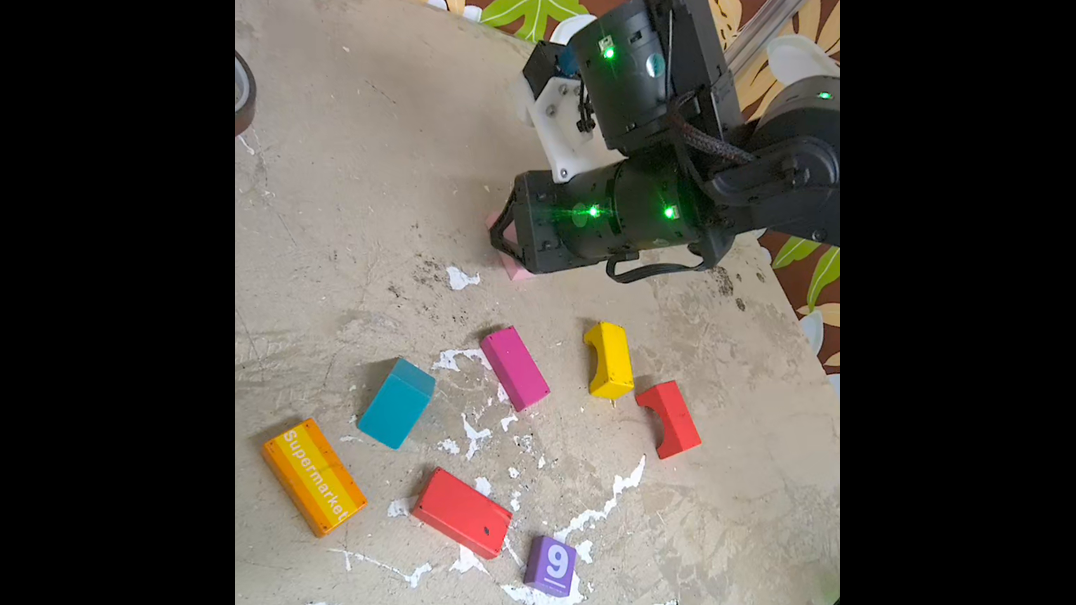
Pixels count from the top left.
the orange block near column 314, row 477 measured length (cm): 5.8
